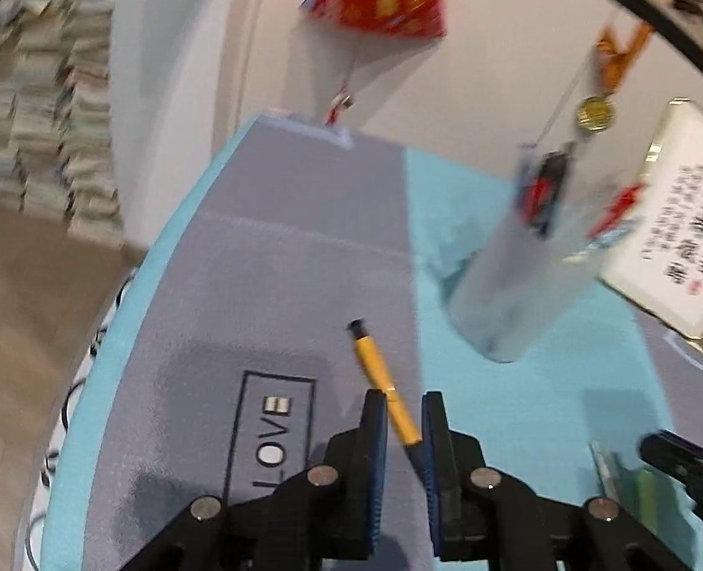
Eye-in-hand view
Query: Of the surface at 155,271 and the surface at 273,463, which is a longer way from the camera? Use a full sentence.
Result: Of the surface at 155,271 and the surface at 273,463, the more remote from the camera is the surface at 155,271.
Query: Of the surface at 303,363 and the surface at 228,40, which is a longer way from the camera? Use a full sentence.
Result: Of the surface at 303,363 and the surface at 228,40, the more remote from the camera is the surface at 228,40.
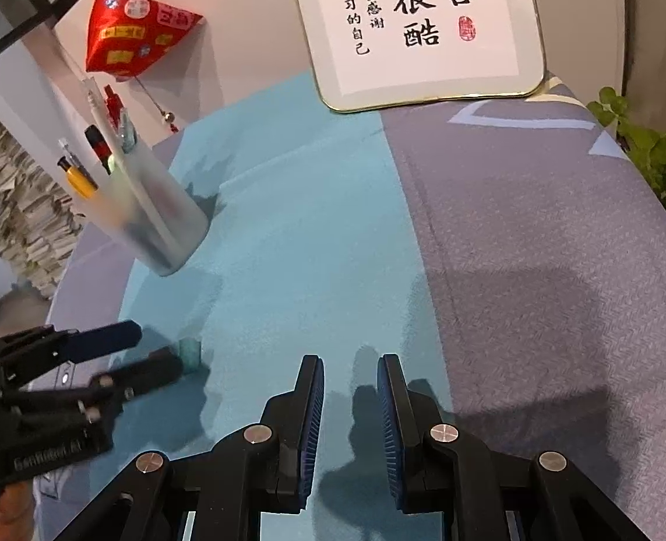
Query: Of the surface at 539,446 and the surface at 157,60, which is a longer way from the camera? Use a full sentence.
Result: Of the surface at 539,446 and the surface at 157,60, the more remote from the camera is the surface at 157,60.
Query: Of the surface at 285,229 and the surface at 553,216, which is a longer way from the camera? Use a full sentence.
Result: Of the surface at 285,229 and the surface at 553,216, the more remote from the camera is the surface at 285,229.
